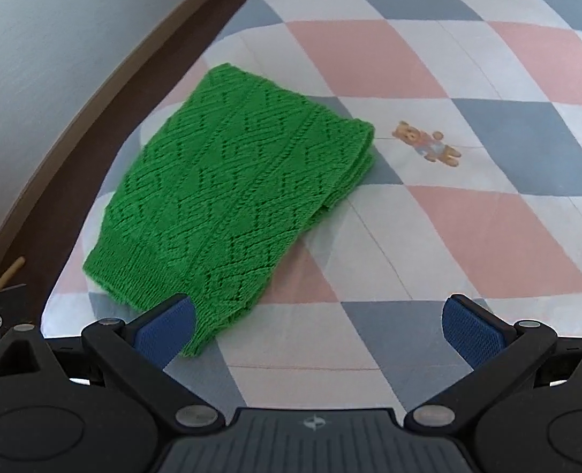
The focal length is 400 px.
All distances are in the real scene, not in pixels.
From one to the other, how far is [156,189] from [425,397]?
0.313m

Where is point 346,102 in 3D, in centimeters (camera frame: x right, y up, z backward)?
(6.2, 15.3, -43.6)

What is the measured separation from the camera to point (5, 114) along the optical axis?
3.026 feet

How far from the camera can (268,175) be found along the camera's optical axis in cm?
35.9

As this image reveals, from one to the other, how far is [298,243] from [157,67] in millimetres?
1202

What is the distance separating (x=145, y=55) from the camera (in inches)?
50.88

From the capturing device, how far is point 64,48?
99.1cm

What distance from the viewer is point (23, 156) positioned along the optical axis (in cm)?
105.5

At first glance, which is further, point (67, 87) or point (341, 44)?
point (67, 87)

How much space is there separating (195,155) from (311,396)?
248 millimetres

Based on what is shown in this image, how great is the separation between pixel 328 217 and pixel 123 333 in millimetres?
296

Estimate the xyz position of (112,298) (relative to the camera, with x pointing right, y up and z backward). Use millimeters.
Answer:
(-182, -65, -378)

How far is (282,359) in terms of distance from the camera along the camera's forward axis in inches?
13.35

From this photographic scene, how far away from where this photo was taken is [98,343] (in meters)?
0.082

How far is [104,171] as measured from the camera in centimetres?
116.8

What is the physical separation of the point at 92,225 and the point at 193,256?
18.1cm

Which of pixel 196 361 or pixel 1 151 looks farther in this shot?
pixel 1 151

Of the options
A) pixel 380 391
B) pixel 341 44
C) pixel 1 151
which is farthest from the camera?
pixel 1 151

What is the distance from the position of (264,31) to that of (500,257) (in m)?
0.406

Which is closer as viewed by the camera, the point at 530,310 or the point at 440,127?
the point at 530,310

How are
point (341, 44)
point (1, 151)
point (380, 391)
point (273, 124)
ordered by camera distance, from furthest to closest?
point (1, 151)
point (341, 44)
point (273, 124)
point (380, 391)

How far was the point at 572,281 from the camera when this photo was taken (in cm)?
33.5

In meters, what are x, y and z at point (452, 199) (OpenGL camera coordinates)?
(0.163, 0.036, -0.383)
